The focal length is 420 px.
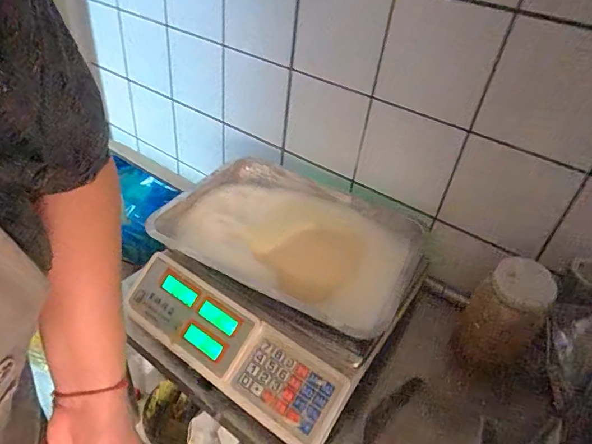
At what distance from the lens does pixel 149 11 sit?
85.1 centimetres

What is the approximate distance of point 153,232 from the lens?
559 mm

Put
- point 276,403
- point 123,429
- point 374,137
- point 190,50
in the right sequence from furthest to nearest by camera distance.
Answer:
point 190,50
point 374,137
point 276,403
point 123,429

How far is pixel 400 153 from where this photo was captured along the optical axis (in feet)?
2.273

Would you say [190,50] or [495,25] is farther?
[190,50]

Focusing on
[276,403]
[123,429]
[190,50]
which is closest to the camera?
[123,429]

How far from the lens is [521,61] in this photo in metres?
0.537

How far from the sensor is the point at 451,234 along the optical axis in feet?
2.156

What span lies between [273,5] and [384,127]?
27.2cm

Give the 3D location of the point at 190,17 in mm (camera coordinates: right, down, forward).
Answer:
(-199, -386, 788)

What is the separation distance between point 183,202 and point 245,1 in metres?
0.367

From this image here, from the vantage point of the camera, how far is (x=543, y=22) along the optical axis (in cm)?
49.3

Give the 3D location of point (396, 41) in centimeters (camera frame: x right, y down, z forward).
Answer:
(17.0, -30.5, 70.6)

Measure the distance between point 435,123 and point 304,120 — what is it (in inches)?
9.55

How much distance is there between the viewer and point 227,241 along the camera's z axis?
0.584 metres

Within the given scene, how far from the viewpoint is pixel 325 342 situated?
0.509m

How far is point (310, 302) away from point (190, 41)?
0.596 meters

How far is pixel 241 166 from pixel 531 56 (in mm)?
465

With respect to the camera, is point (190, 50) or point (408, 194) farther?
point (190, 50)

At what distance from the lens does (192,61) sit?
84.0cm

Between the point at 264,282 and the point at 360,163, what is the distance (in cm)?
33.2

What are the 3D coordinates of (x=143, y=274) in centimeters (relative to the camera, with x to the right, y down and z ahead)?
(-21.9, 7.5, 60.1)

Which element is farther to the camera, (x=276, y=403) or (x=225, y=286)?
(x=225, y=286)
